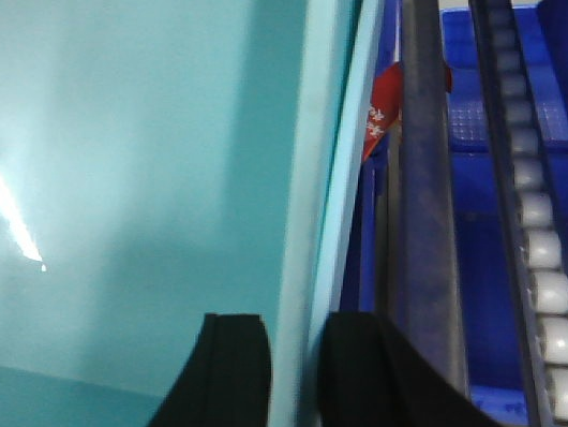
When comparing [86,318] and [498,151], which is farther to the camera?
[498,151]

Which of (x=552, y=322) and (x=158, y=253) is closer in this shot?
(x=158, y=253)

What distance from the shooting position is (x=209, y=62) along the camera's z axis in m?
0.231

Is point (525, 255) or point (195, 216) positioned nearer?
point (195, 216)

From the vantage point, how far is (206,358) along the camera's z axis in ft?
0.306

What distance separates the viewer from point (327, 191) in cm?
13.0

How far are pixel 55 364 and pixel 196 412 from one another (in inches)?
6.61

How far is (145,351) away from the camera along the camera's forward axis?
0.736ft

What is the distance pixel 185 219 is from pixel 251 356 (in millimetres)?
139

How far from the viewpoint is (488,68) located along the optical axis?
20.43 inches

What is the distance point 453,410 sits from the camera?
0.078 metres

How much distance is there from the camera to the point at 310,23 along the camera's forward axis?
0.122 m

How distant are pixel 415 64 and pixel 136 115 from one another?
0.309 metres

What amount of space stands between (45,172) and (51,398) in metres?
0.093

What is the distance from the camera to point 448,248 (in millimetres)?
352

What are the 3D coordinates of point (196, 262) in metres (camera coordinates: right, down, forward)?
(-0.037, 0.021, 0.226)

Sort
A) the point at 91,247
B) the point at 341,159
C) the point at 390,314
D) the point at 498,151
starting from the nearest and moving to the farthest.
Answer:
the point at 341,159
the point at 91,247
the point at 390,314
the point at 498,151

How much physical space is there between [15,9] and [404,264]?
0.260 m

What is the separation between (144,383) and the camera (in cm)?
22.6

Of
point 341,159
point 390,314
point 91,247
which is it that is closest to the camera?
point 341,159

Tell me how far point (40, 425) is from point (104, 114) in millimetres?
128

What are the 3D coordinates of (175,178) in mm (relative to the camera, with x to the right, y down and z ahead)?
(-46, -15, 227)

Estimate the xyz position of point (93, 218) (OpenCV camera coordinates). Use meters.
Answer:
(-0.078, 0.002, 0.221)
